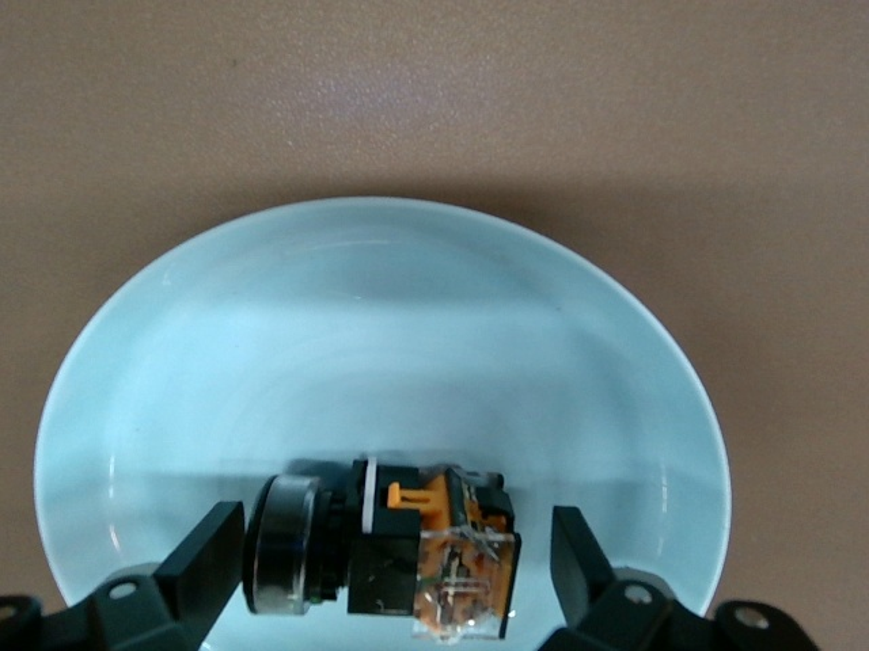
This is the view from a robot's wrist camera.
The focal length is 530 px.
Query: How big is the gap between the gripper tips and the orange switch @ x=393, y=555 in mm?
Result: I estimate 37 mm.
